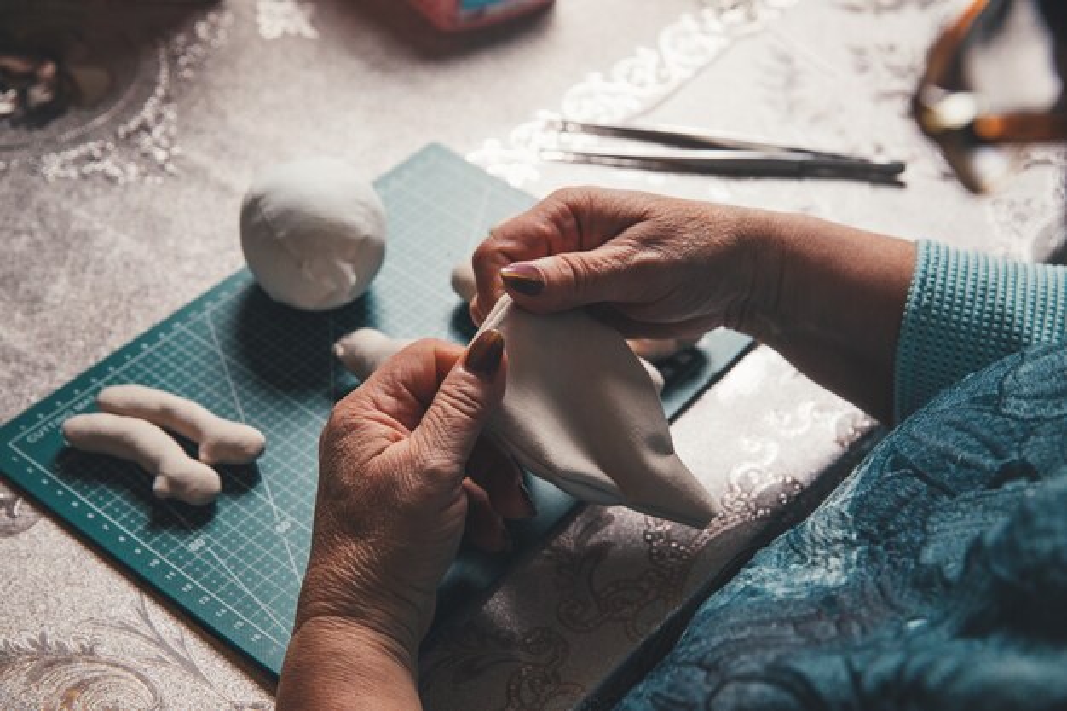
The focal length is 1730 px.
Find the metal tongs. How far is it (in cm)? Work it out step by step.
Location: (720, 154)
Edge pixels: (546, 150), (900, 171)
Span in pixels = sqrt((900 - 546)^2 + (171 - 150)^2) = 355 px
True span ≈ 18.9 cm
Depth = focal length * true span / span in pixels = 1730 * 18.9 / 355 = 92.1 cm
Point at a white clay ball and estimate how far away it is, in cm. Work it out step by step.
Location: (312, 232)
Edge pixels: (290, 162), (336, 307)
Span in pixels = sqrt((336 - 290)^2 + (307 - 162)^2) = 152 px
True span ≈ 7.0 cm
Depth = focal length * true span / span in pixels = 1730 * 7.0 / 152 = 79.7 cm
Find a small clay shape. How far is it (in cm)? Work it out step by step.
Location: (186, 421)
Edge pixels: (103, 389), (261, 452)
Span in pixels = sqrt((261 - 103)^2 + (452 - 389)^2) = 170 px
True span ≈ 7.6 cm
Depth = focal length * true span / span in pixels = 1730 * 7.6 / 170 = 77.3 cm
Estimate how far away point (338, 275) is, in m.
0.806
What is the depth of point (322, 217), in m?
0.795
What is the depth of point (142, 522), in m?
0.752
